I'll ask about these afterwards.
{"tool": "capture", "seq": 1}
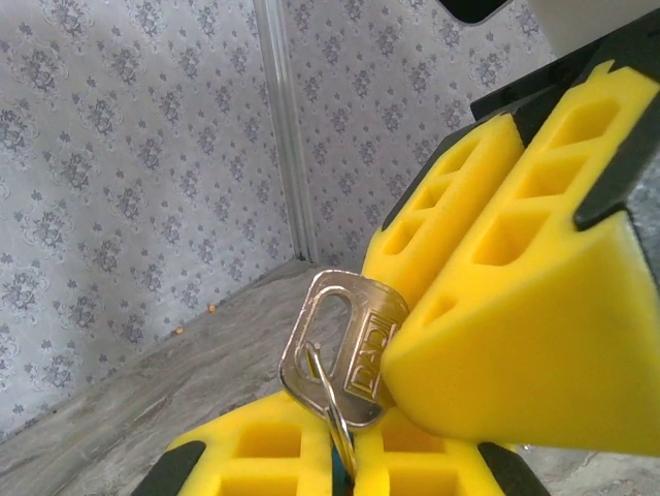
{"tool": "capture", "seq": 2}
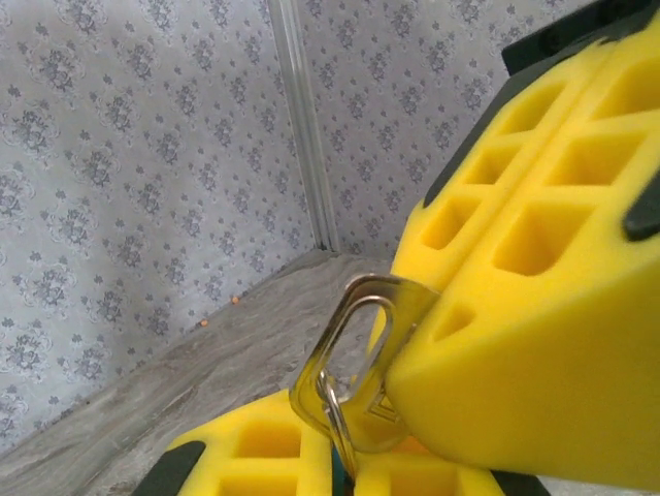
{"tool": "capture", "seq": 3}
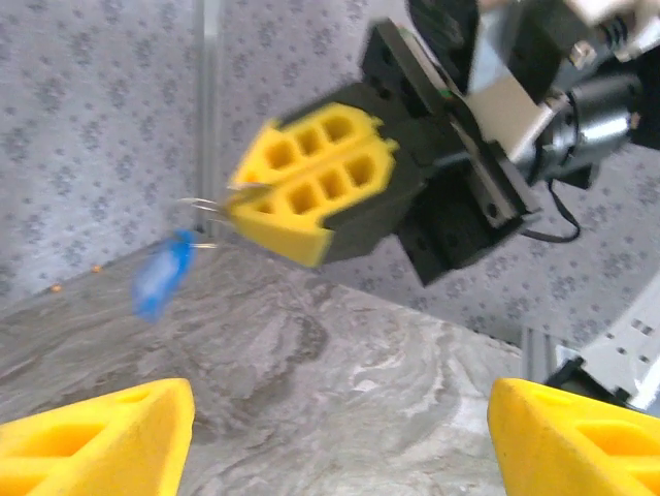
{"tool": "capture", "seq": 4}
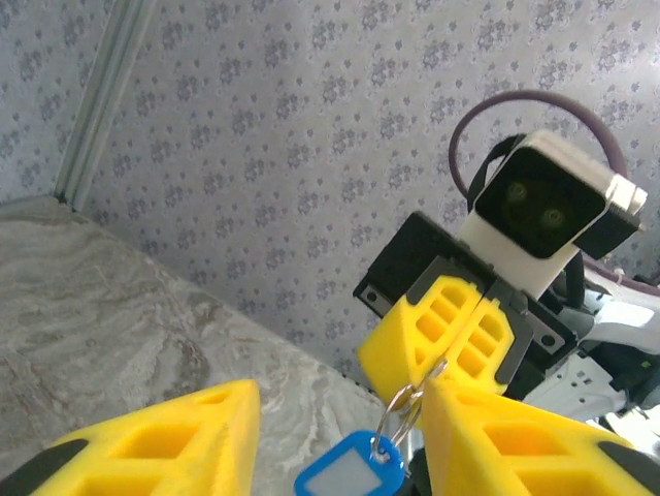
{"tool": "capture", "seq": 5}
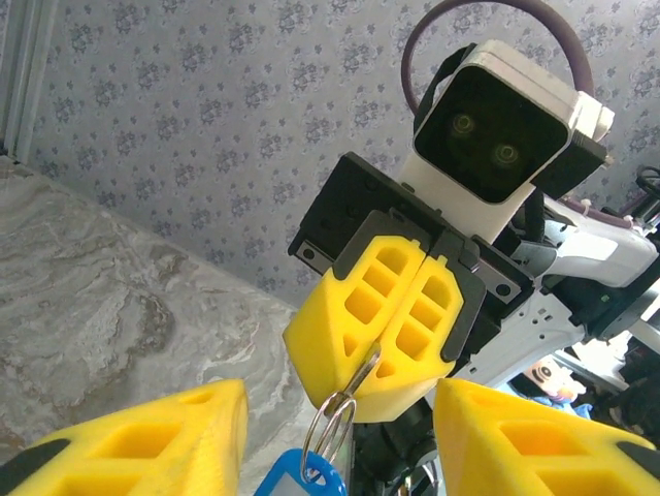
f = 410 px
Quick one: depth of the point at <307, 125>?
68.8 cm
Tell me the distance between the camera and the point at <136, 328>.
54.2 cm
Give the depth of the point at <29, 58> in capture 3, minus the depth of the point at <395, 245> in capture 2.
-33.8 cm
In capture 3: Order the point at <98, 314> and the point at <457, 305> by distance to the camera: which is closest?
the point at <98, 314>
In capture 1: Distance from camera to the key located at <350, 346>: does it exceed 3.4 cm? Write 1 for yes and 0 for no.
1
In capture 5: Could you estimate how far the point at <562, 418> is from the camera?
7.0 cm
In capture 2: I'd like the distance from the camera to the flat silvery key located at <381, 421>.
6.8 cm
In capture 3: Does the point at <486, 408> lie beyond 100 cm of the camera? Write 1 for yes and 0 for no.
0
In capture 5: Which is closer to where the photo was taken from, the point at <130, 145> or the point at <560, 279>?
the point at <560, 279>
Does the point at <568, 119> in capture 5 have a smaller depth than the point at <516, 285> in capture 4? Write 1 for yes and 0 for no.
1
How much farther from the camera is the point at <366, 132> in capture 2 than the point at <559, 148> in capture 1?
74.3 cm
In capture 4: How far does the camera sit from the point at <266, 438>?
54.6 cm
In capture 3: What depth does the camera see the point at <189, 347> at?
57.6 cm
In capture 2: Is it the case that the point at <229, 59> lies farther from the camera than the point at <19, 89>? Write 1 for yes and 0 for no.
1
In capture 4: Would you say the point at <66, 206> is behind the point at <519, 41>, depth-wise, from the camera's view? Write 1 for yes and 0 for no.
1
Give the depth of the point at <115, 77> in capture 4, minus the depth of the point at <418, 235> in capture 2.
64.3 cm
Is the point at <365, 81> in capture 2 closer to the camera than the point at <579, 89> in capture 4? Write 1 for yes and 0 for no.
0
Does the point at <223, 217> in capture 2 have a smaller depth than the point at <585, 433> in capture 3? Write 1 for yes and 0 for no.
0
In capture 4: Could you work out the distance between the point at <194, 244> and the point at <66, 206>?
24.2 cm
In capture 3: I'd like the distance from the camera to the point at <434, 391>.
56.8 cm
